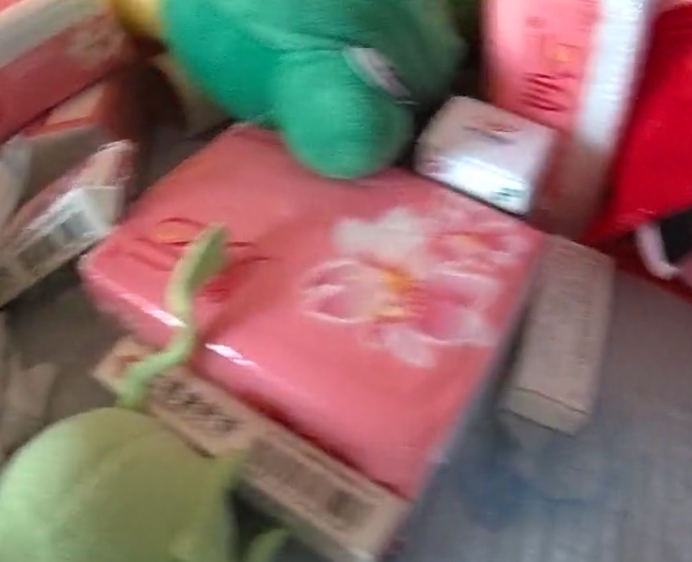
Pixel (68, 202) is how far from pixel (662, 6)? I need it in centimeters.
23.0 cm
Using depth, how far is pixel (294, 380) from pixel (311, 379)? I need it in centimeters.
0.4 cm
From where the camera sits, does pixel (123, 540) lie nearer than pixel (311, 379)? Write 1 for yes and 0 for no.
1
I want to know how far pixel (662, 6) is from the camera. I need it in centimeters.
18.7 cm
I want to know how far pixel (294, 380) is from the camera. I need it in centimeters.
13.7 cm
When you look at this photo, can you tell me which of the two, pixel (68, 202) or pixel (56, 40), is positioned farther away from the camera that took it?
pixel (56, 40)
